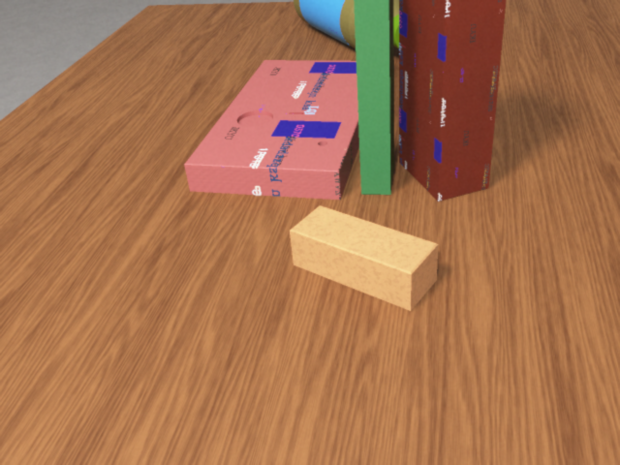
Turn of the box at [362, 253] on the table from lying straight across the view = 36°
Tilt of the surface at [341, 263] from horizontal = 90°
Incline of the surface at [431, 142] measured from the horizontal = 90°
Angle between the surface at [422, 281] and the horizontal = 90°
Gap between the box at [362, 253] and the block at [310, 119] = 4.5 cm
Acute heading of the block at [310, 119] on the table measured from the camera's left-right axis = 77°
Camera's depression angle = 35°
